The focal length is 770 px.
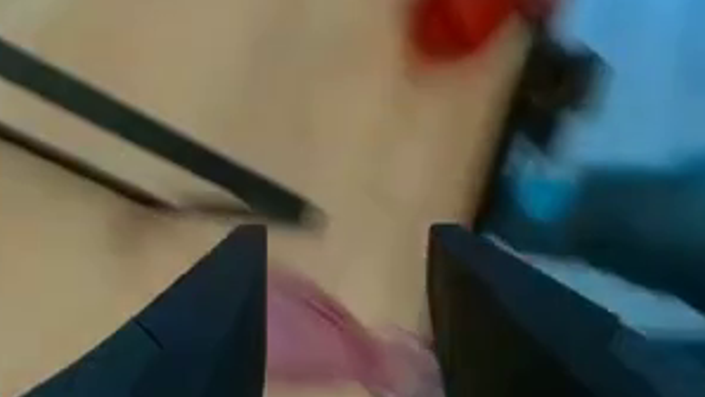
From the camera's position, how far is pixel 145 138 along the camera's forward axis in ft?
0.84

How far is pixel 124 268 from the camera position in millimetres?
429

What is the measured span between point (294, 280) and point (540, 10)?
0.23 metres

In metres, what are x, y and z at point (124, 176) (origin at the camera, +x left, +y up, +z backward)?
(0.125, 0.012, -0.409)

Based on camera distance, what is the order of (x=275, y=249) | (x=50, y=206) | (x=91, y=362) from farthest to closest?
(x=275, y=249), (x=50, y=206), (x=91, y=362)

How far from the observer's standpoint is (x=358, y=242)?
0.52 metres

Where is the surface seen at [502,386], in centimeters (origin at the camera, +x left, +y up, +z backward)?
(-1.5, -1.9, -8.3)

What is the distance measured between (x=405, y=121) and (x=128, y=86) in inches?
7.80

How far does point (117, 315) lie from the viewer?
16.84 inches

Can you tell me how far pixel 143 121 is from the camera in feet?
0.84

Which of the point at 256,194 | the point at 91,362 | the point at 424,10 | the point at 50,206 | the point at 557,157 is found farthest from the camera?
the point at 557,157

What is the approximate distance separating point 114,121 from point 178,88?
0.20 m

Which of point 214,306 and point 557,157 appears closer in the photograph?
point 214,306

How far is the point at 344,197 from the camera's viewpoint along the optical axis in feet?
1.67

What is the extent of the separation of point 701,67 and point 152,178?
188.2 cm

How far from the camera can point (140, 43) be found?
42.8 cm

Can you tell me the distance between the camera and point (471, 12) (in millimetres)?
506

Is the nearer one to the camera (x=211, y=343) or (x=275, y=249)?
(x=211, y=343)

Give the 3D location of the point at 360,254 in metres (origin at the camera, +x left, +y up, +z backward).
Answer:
(-0.004, -0.036, -0.517)

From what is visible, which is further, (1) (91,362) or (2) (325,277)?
(2) (325,277)

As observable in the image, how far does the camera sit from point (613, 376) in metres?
0.07

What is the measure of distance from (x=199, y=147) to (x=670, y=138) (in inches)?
73.10

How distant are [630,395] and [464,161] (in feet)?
1.66
